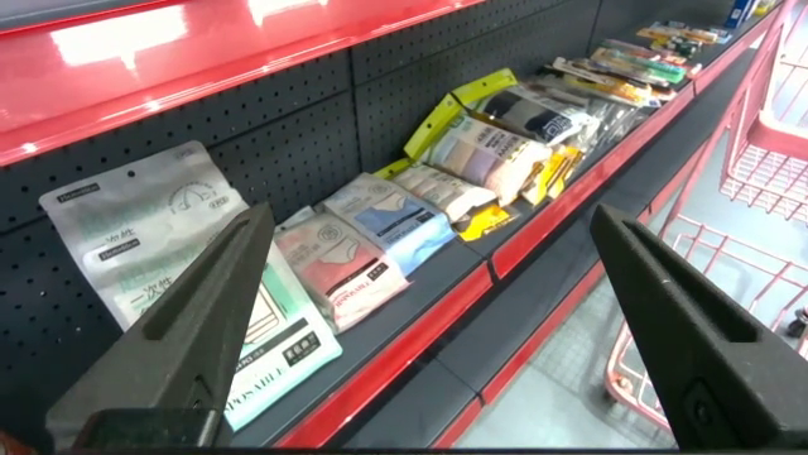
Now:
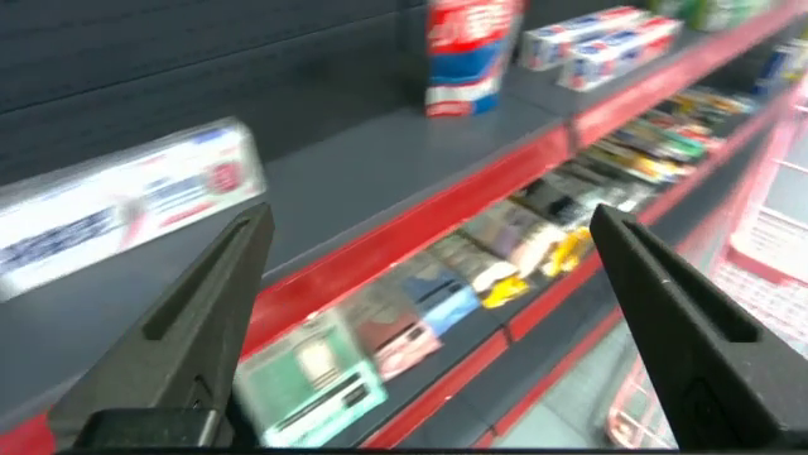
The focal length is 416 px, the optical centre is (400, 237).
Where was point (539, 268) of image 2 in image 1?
[523, 194]
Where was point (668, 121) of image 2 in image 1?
[644, 54]
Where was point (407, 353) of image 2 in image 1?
[368, 294]
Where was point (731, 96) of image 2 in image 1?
[705, 29]
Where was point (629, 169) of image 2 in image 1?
[610, 95]
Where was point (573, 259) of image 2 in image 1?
[560, 182]
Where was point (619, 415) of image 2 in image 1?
[618, 368]
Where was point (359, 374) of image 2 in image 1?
[305, 321]
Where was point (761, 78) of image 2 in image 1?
[738, 10]
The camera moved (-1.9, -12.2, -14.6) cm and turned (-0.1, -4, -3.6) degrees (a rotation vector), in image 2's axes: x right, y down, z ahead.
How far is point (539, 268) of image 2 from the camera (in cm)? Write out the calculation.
In image 1: (523, 194)
Lens distortion: small
With the camera's turn undone = (523, 194) rotated by (0.1, 4, 3.6) degrees = (558, 201)
Parallax in y = 201 − 268 = -67 px
Pixels from centre = 201 − 237 = -36 px
Depth = (focal length × move down − pixels from centre × move ahead) ÷ parallax = (416 × (-12.2) − (-36) × (-14.6)) ÷ (-67) = (-5075.2 − 525.6) ÷ (-67) = -5600.8 ÷ (-67) = 83.6 cm
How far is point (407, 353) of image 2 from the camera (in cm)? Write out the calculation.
In image 1: (368, 294)
Lens distortion: small
With the camera's turn undone = (368, 294) rotated by (0.1, 4, 3.6) degrees = (394, 292)
Parallax in y = 292 − 353 = -61 px
Pixels from centre = 292 − 237 = 55 px
Depth = (focal length × move down − pixels from centre × move ahead) ÷ parallax = (416 × (-12.2) − 55 × (-14.6)) ÷ (-61) = (-5075.2 − (-803)) ÷ (-61) = -4272.2 ÷ (-61) = 70.0 cm
